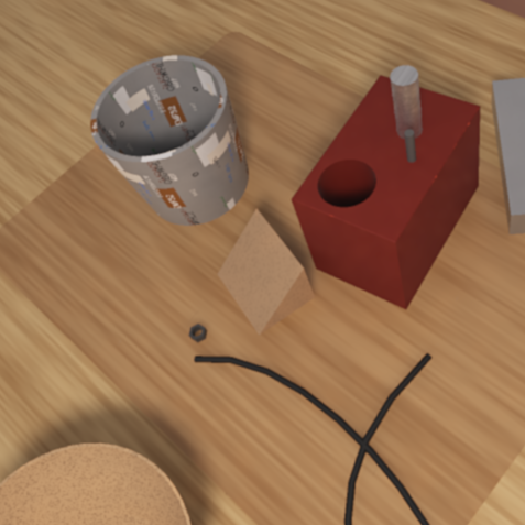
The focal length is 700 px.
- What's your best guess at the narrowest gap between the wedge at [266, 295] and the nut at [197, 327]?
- 2.5 centimeters.
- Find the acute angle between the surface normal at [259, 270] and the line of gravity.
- 41 deg.
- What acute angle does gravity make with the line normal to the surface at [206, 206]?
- 84 deg.
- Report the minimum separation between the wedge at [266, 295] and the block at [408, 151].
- 1.2 centimeters.
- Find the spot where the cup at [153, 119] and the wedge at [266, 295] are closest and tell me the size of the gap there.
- 3.6 centimeters.
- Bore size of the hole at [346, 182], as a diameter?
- 3.3 centimeters.
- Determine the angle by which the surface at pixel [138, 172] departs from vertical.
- 4 deg.
